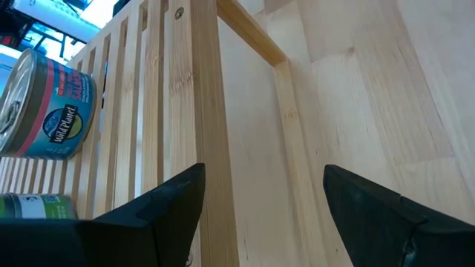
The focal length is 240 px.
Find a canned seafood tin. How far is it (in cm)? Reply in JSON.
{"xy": [48, 96], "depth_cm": 16.9}
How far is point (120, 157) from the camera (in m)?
0.15
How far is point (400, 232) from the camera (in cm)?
6.1
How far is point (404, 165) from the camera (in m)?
0.20
